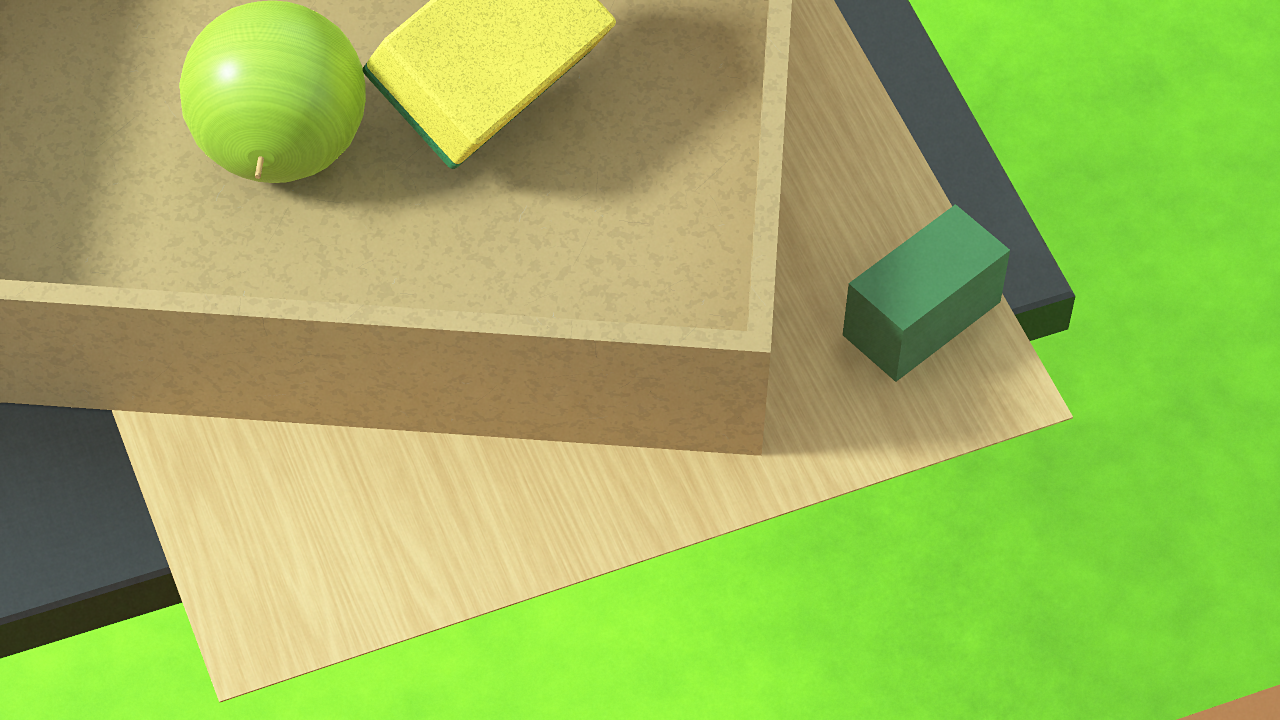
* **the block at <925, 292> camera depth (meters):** 1.3
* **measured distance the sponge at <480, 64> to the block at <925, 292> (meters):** 0.2
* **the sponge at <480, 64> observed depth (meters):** 1.4
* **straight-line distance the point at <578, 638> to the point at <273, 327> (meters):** 1.1
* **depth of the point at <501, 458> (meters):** 1.3
